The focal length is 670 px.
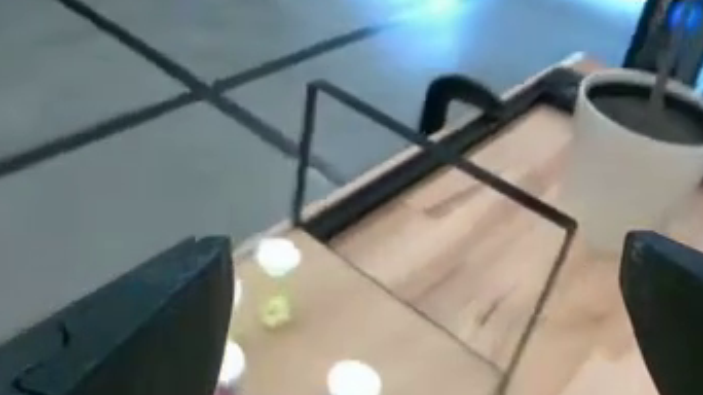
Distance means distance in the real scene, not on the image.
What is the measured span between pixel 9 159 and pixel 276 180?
0.802 metres

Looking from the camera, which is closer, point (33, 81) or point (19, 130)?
point (19, 130)

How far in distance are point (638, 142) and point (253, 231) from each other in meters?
1.441

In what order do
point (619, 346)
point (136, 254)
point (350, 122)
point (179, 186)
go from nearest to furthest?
point (619, 346)
point (136, 254)
point (179, 186)
point (350, 122)

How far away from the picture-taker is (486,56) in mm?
2909

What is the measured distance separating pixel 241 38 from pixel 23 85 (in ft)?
2.886

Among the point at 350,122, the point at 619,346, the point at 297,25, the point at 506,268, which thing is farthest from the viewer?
the point at 297,25

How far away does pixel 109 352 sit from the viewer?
7.0 centimetres

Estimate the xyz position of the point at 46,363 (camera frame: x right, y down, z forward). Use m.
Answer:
(-0.030, 0.016, 0.067)

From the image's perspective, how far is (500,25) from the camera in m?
3.191

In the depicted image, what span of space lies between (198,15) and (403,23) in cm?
94.5

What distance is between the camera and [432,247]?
0.609 metres

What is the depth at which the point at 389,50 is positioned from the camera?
9.375 ft

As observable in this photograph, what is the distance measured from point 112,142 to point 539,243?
70.34 inches

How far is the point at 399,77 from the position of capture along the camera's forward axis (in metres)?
2.663

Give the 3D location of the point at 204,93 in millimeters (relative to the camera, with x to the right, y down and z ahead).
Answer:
(-537, -383, 2430)

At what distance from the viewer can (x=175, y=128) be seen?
2.234 m

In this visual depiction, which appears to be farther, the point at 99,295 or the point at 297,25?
the point at 297,25

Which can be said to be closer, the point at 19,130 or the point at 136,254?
the point at 136,254

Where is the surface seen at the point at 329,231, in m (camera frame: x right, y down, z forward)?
(-0.019, 0.029, 0.594)

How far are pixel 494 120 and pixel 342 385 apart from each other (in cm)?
48.5

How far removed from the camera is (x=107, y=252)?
1.755 m

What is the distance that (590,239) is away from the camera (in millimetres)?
628
